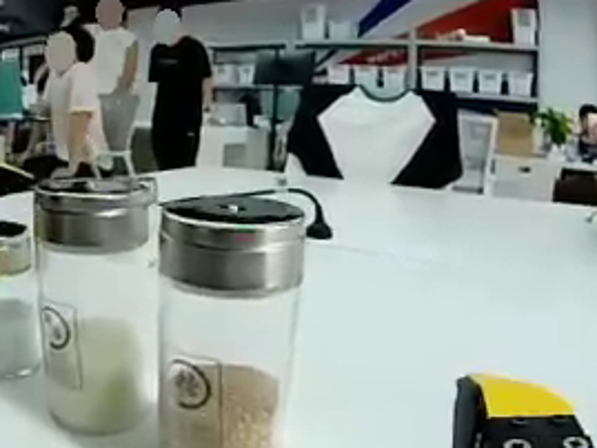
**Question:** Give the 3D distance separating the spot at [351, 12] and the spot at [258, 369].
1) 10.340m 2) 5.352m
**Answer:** 2

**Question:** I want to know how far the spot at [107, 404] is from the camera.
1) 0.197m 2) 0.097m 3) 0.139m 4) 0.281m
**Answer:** 1

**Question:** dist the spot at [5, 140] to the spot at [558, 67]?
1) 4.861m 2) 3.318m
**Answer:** 1

